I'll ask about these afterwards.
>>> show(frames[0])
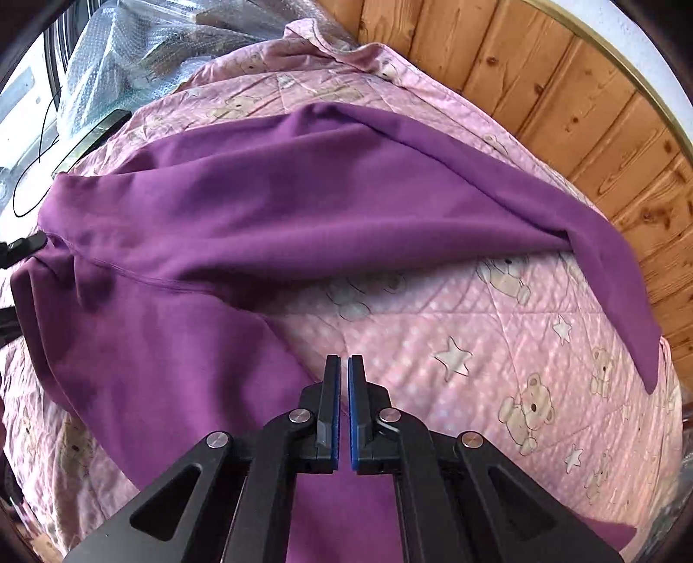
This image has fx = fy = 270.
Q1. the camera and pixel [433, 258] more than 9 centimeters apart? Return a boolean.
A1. True

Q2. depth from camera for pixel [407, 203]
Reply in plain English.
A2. 21.7 centimeters from the camera.

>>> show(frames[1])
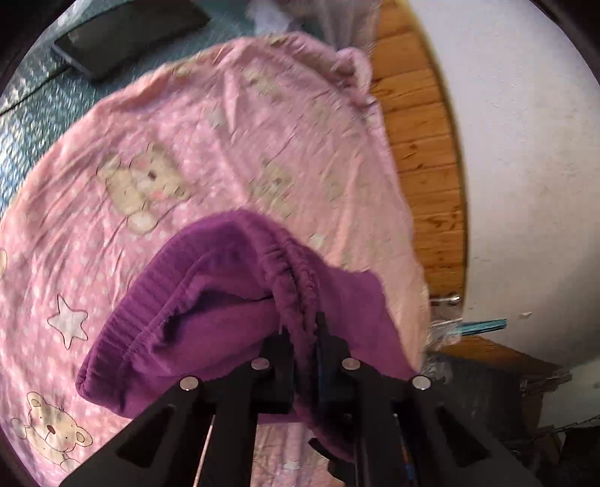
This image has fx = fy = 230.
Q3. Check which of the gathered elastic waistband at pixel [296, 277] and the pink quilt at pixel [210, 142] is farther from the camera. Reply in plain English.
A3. It would be the pink quilt.

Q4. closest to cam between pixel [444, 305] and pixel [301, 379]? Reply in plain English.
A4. The nearer one is pixel [301, 379].

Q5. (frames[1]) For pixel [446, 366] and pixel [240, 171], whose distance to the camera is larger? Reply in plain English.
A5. That's pixel [446, 366].

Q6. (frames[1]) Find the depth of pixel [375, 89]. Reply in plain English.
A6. Roughly 40.0 centimeters.

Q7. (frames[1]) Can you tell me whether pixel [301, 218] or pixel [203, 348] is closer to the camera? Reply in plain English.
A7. Pixel [203, 348] is the nearer one.

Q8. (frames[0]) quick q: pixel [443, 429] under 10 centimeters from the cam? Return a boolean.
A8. False

